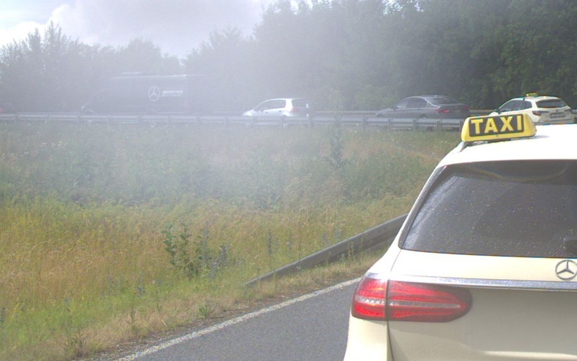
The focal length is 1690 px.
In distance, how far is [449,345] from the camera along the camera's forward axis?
5751 millimetres

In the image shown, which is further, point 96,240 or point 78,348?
point 96,240

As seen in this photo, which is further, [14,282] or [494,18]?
[494,18]

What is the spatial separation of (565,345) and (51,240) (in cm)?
1473

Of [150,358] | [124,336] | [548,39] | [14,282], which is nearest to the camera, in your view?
[150,358]

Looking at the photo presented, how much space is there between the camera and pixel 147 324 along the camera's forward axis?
39.9ft

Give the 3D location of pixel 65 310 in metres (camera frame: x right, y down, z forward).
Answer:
(-1.89, 1.10, 14.43)

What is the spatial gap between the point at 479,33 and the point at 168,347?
66.8 meters

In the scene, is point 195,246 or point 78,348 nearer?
point 78,348

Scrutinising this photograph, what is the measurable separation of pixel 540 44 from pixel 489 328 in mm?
67905

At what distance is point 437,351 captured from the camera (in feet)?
18.9

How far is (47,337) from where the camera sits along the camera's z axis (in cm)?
1226

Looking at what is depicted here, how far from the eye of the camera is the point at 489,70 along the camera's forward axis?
253 ft

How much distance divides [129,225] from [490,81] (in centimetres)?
5376

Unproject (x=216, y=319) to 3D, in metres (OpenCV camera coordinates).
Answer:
(-0.54, 1.03, 12.72)

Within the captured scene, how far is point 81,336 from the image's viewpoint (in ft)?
39.8

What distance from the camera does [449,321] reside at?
5.77 m

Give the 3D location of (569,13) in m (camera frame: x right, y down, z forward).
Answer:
(12.15, -7.20, 72.68)

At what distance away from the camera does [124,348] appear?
11.3m

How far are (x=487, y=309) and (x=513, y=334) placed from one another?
0.13 m

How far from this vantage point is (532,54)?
7368 cm

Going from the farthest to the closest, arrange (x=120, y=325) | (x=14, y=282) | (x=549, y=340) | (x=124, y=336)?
(x=14, y=282) → (x=120, y=325) → (x=124, y=336) → (x=549, y=340)

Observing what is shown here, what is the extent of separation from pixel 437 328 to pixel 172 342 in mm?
6005
